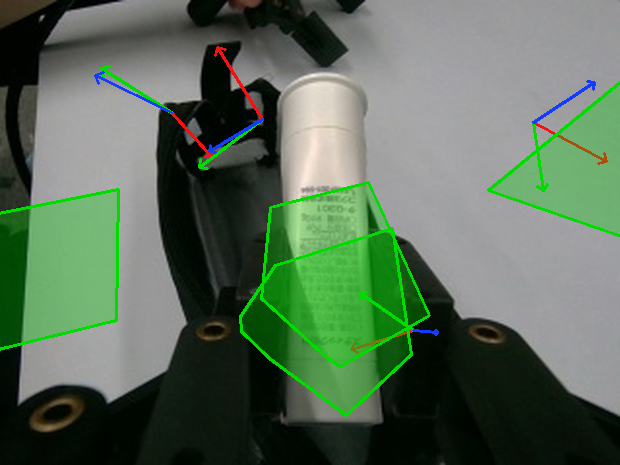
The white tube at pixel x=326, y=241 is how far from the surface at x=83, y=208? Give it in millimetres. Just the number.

217

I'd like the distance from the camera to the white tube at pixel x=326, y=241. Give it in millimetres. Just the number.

99

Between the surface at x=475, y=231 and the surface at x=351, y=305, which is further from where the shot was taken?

surface at x=475, y=231

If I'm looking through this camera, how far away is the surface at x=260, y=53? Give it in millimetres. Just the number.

353

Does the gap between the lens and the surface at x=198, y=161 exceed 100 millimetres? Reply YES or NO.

YES

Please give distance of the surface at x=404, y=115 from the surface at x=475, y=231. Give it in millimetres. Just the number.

106

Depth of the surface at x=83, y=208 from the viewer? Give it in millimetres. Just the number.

258

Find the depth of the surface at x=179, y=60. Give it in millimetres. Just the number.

349

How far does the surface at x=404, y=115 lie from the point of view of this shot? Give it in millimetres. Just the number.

307

